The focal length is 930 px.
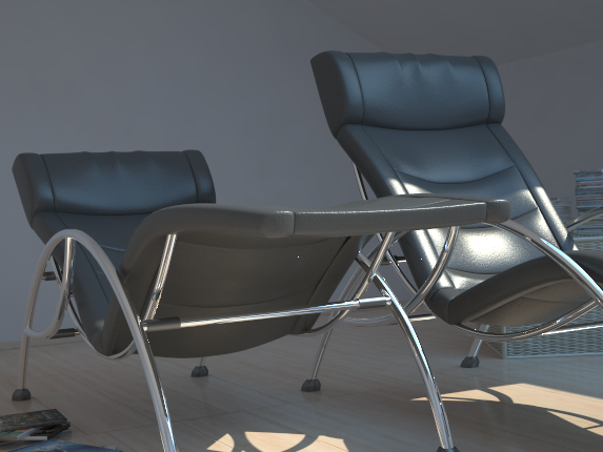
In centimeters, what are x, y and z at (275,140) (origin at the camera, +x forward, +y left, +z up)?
(588, 17, 53)

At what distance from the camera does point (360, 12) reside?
586cm

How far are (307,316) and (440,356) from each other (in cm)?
143

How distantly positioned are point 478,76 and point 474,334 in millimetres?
1229

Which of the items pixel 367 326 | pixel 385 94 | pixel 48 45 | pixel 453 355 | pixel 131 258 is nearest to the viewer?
pixel 131 258

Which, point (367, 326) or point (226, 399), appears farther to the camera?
point (226, 399)

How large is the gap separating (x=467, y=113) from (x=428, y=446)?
1.41 meters

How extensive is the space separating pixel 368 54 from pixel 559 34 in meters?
2.17

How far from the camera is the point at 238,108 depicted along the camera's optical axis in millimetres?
5759

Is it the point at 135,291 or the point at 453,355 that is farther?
the point at 453,355

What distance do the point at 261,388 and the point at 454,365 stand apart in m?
0.87

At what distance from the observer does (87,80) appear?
17.4ft

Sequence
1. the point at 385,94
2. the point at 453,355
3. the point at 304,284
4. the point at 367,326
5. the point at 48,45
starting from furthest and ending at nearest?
the point at 48,45
the point at 453,355
the point at 385,94
the point at 367,326
the point at 304,284

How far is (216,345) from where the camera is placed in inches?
110

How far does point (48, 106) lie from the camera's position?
5198 millimetres

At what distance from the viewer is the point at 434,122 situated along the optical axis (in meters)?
3.49

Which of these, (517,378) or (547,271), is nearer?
(547,271)

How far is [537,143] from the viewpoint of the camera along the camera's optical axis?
558 centimetres

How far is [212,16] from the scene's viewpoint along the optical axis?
5.68 metres

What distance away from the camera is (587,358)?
3.97 m

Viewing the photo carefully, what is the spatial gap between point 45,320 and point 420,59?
2.75 meters

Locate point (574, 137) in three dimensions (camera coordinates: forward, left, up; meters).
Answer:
(5.32, -1.51, 0.49)

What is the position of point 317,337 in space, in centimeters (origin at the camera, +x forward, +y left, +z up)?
(498, -8, -60)
